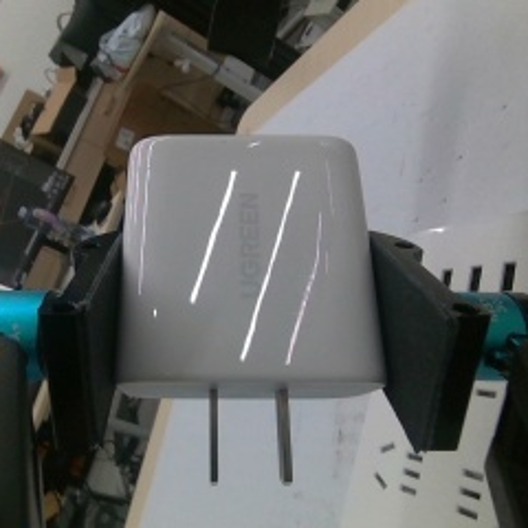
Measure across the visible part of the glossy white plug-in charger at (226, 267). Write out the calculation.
Physical size ≈ 4.2 cm
Opposite edges: (124, 267), (370, 267)
Size in pixels = 370 − 124 = 246 px
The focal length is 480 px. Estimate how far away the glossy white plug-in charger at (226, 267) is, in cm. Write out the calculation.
Distance = focal length × physical size / size in pixels = 480 × 4.2 / 246 = 8.2 cm
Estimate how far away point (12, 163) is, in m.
1.791
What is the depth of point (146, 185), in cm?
8.5
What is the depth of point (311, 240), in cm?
8.1
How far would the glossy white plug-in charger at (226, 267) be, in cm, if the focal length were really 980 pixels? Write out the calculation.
Distance = focal length × physical size / size in pixels = 980 × 4.2 / 246 = 16.7 cm
